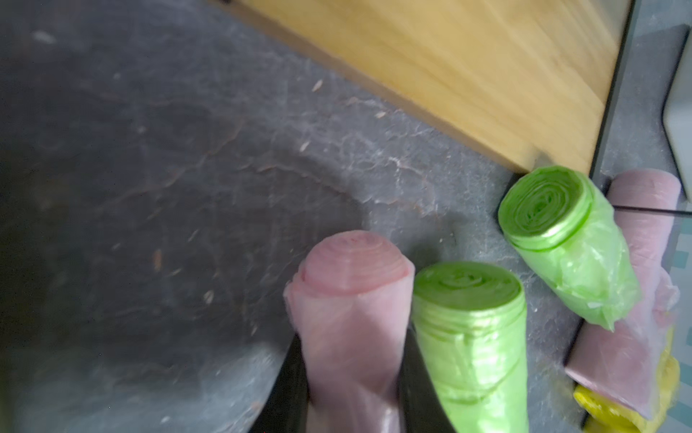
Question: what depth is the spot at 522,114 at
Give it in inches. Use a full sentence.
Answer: The spot at 522,114 lies at roughly 6.1in from the camera.

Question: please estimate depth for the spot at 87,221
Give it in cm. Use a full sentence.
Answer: The distance from the camera to the spot at 87,221 is 7.5cm.

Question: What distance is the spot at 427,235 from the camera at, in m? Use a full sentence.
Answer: In this image, the depth of the spot at 427,235 is roughly 0.141m.

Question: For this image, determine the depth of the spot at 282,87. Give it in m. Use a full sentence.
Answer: Measured from the camera, the spot at 282,87 is 0.096m away.

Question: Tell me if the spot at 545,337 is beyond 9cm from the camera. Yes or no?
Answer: yes

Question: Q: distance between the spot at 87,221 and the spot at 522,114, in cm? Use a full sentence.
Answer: The spot at 87,221 and the spot at 522,114 sit about 21.7cm from each other.

